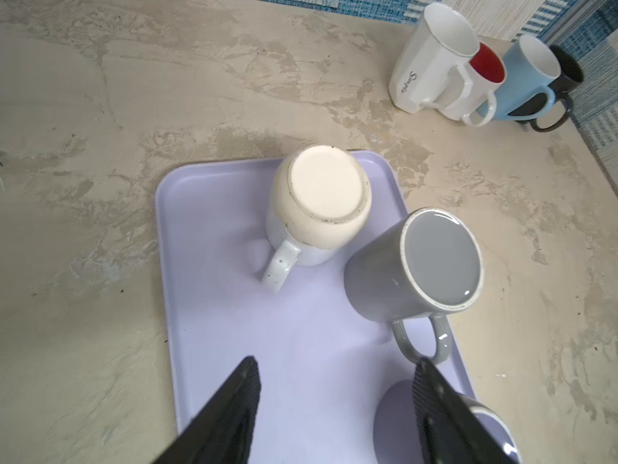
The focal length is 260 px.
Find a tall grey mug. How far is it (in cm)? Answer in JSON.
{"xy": [414, 274], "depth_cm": 18.3}
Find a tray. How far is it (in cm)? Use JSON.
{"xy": [331, 361], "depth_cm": 25.3}
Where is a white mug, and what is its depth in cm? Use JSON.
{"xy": [442, 45], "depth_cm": 30.6}
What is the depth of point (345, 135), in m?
0.358
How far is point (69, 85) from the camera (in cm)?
26.4
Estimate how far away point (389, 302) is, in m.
0.213
